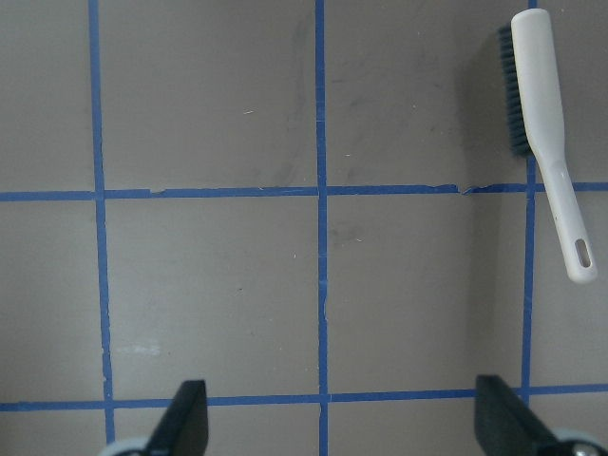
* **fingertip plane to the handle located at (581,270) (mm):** 260
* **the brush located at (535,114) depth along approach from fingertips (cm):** 30
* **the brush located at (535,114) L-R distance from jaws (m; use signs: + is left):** -0.21
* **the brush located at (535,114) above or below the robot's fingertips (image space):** above
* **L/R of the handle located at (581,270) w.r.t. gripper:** right
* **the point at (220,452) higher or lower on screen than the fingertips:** lower
